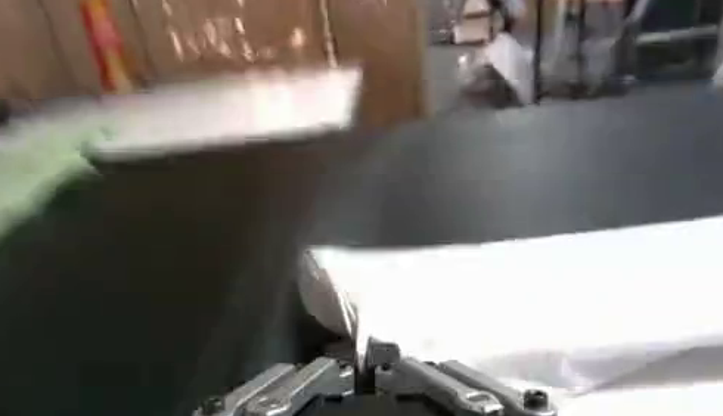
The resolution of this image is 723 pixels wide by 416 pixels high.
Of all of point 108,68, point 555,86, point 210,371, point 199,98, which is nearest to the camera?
point 210,371

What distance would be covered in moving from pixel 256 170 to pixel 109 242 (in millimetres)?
167

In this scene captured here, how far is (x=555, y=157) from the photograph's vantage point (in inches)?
17.52

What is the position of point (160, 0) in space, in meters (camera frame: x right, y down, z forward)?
(-0.505, -0.518, 1.215)

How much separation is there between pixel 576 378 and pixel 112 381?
230 mm

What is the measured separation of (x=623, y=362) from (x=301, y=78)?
0.855 meters

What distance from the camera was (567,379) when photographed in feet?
0.719

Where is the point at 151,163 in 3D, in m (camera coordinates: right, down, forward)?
(-0.259, -0.055, 0.588)

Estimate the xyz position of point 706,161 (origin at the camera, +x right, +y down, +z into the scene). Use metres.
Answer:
(0.272, -0.036, 0.400)

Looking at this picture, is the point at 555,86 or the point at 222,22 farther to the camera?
the point at 555,86

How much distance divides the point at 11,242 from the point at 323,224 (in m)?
0.297

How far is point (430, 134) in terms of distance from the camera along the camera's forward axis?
53.5 centimetres

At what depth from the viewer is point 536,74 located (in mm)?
3266

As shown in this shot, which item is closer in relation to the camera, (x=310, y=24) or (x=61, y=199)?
(x=61, y=199)

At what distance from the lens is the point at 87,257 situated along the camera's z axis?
1.244 ft

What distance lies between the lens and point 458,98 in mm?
3895

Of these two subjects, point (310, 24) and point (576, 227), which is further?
point (310, 24)

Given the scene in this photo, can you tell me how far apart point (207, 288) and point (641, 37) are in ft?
13.807

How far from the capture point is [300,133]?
1.997 feet

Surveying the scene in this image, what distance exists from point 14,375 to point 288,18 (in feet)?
3.595

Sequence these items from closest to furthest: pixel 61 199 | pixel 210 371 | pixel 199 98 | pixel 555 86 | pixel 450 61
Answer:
pixel 210 371, pixel 61 199, pixel 199 98, pixel 555 86, pixel 450 61

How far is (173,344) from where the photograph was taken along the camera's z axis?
26.9 cm

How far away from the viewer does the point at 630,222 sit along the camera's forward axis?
331mm
